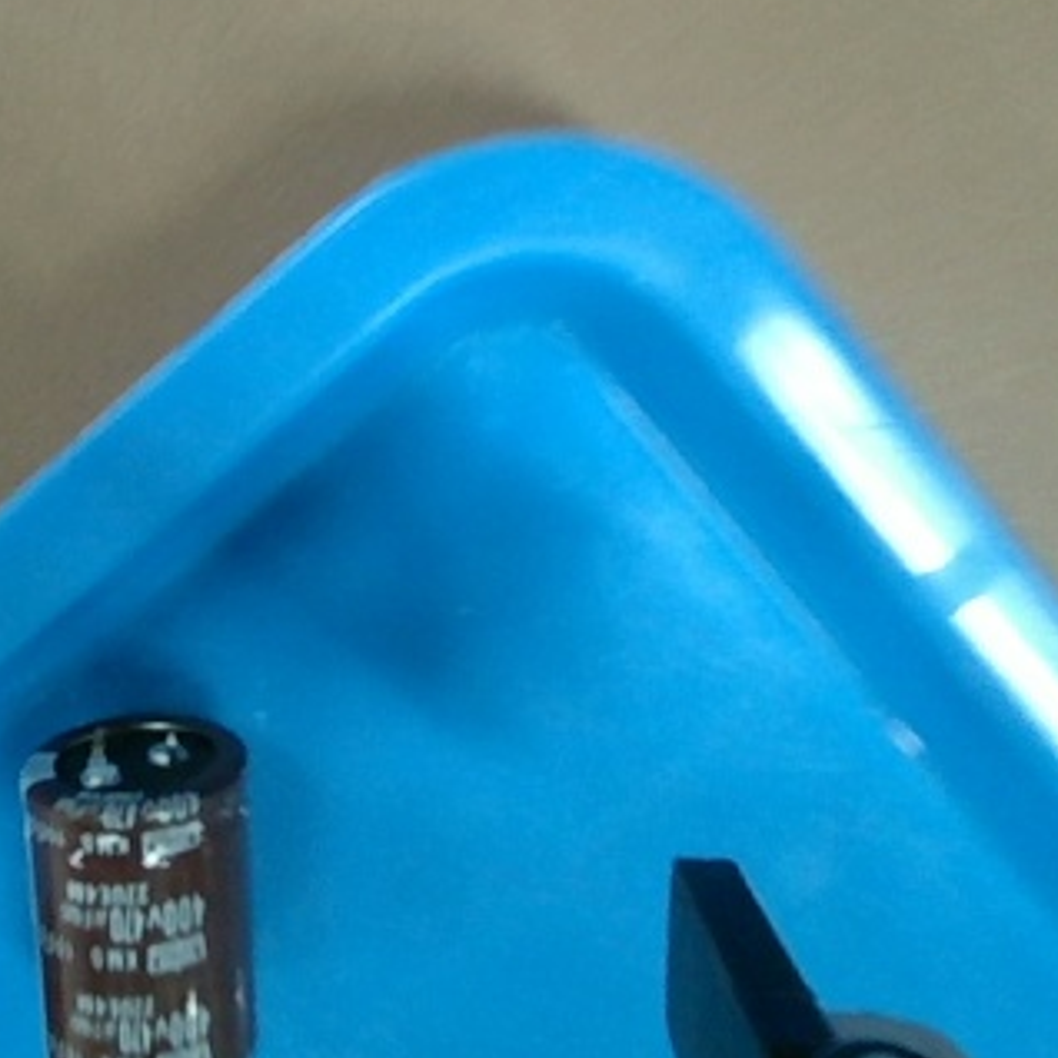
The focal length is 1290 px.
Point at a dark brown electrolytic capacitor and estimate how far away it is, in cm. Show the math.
Location: (134, 800)
Opposite edges: (39, 921), (249, 914)
Span in the image = √((249 - 39)² + (921 - 914)²) = 210 px
Actual span ≈ 2.6 cm
Depth = focal length × actual span / span in the image = 1290 × 2.6 / 210 = 16.0 cm
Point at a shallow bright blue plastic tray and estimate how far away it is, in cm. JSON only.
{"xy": [570, 573], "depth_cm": 18.1}
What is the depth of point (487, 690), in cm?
18.5
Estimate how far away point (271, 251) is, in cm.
17.5
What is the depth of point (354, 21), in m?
0.169
